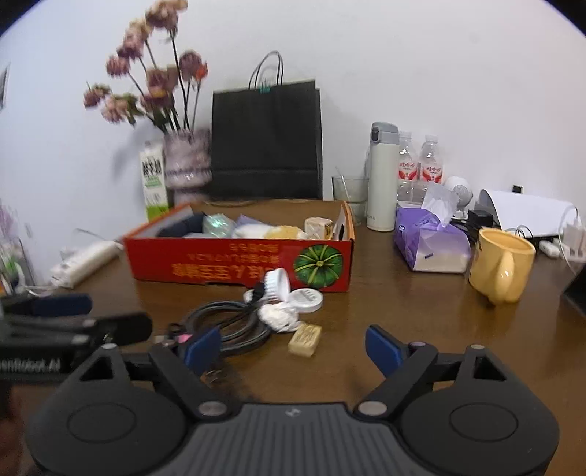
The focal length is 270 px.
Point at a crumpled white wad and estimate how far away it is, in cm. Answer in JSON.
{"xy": [278, 317], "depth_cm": 25.4}
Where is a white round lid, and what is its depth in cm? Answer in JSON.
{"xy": [306, 299], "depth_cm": 30.0}
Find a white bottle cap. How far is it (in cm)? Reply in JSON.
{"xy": [277, 284], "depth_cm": 29.6}
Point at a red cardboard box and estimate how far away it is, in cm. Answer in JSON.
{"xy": [238, 264], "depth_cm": 32.8}
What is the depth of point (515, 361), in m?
0.19
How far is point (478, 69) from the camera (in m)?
0.44
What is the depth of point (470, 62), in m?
0.44
